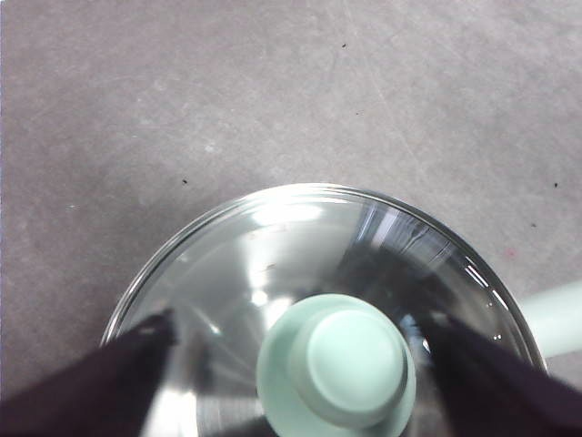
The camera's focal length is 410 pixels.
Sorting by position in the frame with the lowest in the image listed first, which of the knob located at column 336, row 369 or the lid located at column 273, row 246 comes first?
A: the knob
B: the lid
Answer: A
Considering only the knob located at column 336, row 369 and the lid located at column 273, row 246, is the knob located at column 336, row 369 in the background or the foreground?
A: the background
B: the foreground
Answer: B
